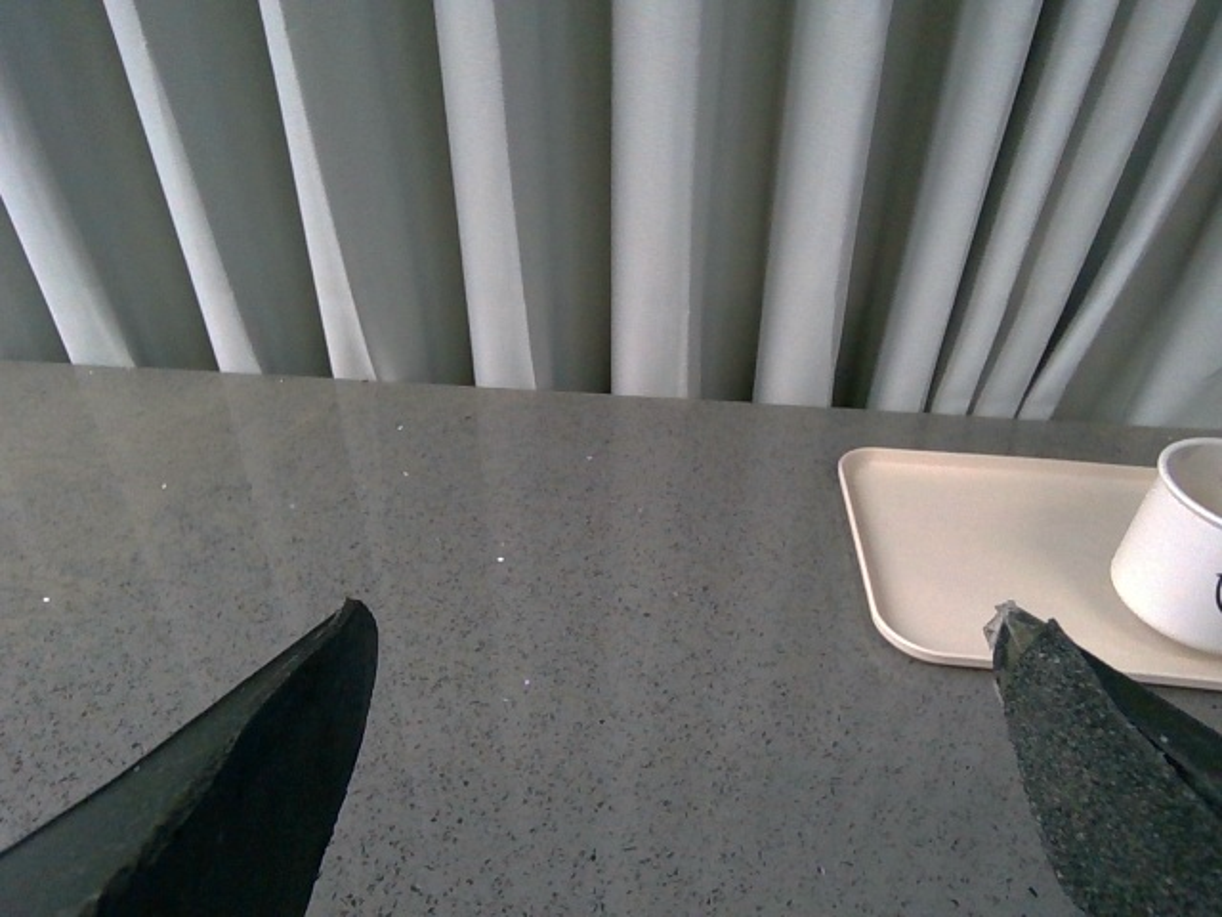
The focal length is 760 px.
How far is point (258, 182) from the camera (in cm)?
64.5
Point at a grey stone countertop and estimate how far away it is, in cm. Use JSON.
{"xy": [480, 480], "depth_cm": 57.1}
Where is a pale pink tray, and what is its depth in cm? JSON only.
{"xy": [955, 554], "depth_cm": 49.8}
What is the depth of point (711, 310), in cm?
66.8
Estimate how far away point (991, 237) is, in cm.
57.7
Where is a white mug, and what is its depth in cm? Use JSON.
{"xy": [1182, 554], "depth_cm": 38.0}
